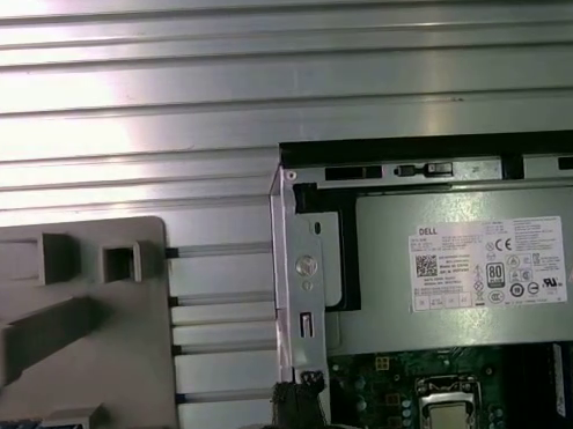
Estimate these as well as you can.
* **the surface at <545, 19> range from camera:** 40.2 centimetres
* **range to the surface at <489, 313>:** 22.7 centimetres
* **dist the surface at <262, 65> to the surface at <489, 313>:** 26.3 centimetres
